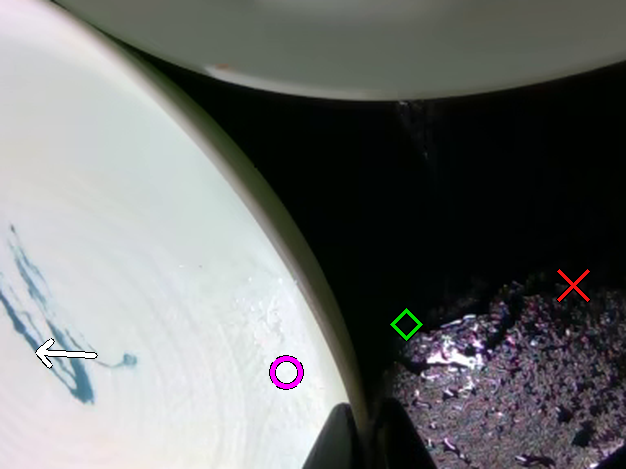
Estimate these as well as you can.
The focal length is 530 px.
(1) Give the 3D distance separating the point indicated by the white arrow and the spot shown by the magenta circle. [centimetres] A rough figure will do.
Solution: 7
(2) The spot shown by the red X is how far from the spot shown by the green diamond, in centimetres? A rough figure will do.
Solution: 3
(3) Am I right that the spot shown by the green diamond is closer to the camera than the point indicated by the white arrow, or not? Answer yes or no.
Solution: Yes.
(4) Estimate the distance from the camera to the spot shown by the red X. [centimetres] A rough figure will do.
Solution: 9
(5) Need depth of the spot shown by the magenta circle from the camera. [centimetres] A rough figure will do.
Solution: 11
